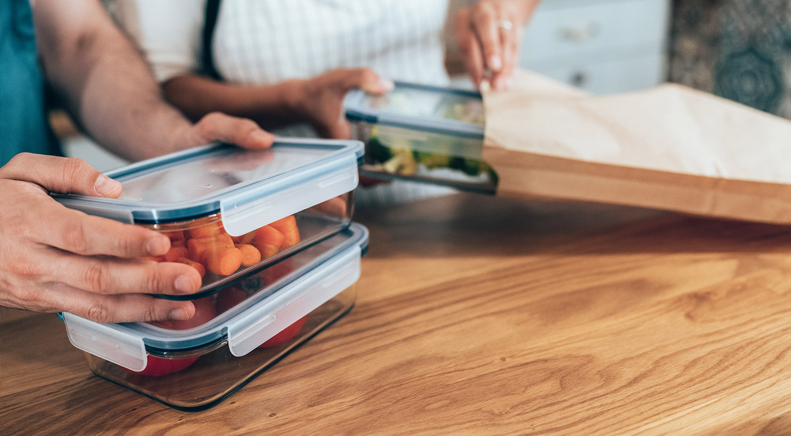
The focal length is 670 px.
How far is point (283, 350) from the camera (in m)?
0.47
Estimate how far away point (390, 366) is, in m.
0.46
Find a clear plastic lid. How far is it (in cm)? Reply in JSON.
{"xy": [230, 183], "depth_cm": 42.7}
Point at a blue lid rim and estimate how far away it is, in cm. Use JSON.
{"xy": [212, 201], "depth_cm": 37.9}
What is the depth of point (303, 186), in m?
0.44
